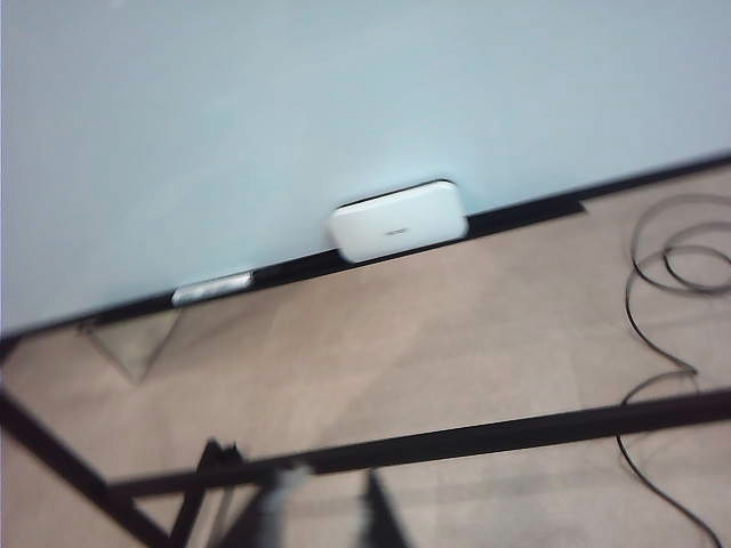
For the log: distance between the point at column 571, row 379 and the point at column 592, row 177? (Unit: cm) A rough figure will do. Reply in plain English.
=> Close to 78 cm.
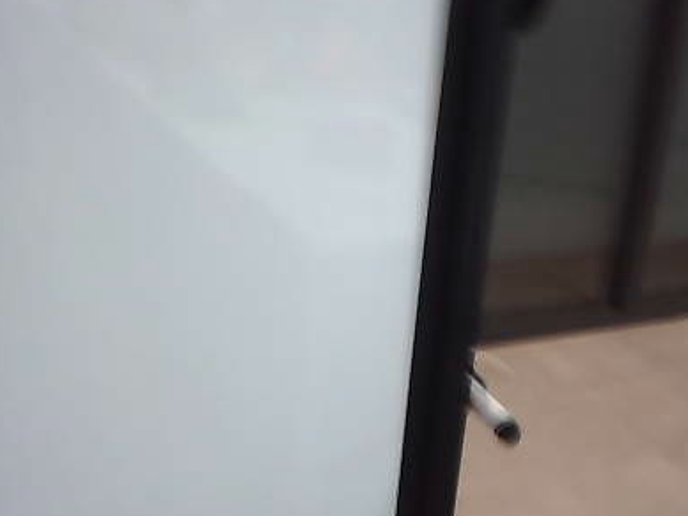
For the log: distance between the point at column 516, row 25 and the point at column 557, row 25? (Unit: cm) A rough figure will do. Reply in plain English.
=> Close to 184 cm.
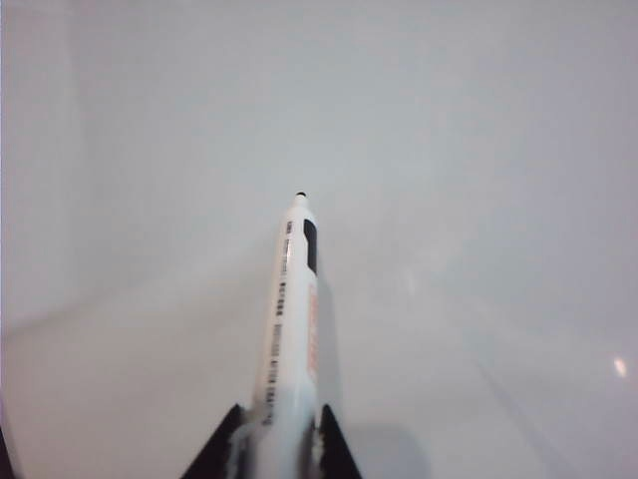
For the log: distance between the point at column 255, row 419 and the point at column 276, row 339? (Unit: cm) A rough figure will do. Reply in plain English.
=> Close to 2 cm.
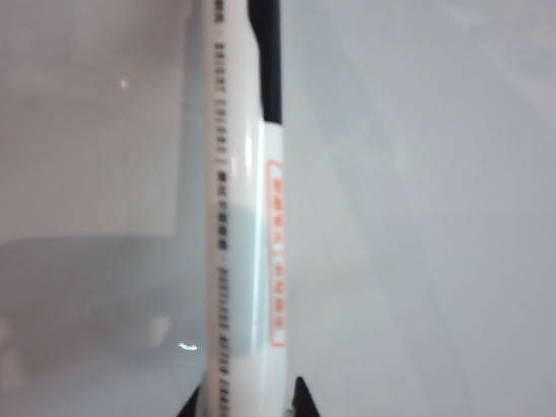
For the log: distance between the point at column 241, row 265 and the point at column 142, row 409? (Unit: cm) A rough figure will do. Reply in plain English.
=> Close to 18 cm.
